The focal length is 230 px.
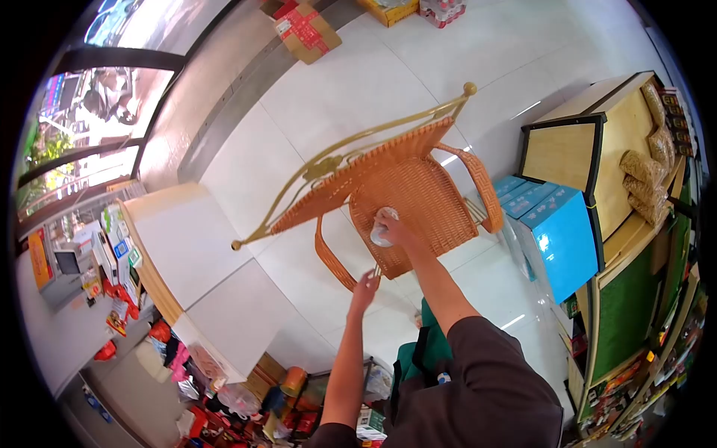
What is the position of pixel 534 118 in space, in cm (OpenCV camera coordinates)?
(93.8, -64.8, 89.9)

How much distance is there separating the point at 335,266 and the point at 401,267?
0.338 metres

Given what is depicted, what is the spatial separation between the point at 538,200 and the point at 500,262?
792mm

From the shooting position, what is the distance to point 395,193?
31.72 inches

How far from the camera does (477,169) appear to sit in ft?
1.736

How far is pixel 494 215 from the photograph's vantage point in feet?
1.912

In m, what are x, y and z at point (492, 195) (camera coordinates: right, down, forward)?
(0.344, -0.106, 0.550)

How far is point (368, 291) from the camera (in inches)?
24.86

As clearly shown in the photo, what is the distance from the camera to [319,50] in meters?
0.956

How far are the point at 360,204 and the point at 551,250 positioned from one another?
0.695m

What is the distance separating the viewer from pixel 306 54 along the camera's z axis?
0.964 m

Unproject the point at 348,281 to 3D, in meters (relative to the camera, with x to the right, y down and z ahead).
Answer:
(-0.058, 0.149, 0.726)

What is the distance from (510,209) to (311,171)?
79.7 centimetres

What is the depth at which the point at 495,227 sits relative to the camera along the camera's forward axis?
0.613 m

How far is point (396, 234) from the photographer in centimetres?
64.4

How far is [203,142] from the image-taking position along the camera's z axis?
4.638 ft
